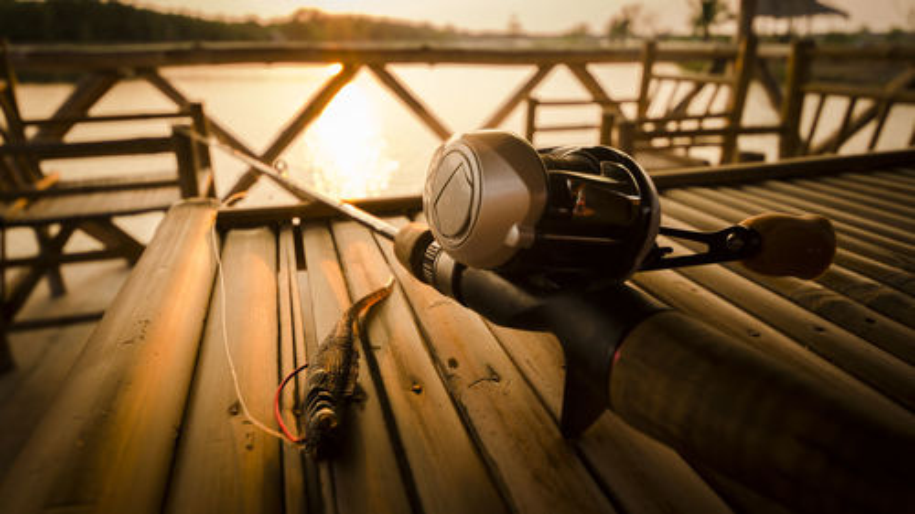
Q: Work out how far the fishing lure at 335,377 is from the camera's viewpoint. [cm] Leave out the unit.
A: 19.9
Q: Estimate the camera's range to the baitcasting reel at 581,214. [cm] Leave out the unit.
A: 15.7
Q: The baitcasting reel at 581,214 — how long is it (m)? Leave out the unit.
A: 0.109
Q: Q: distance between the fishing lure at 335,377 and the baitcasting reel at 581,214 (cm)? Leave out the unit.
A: 9.6
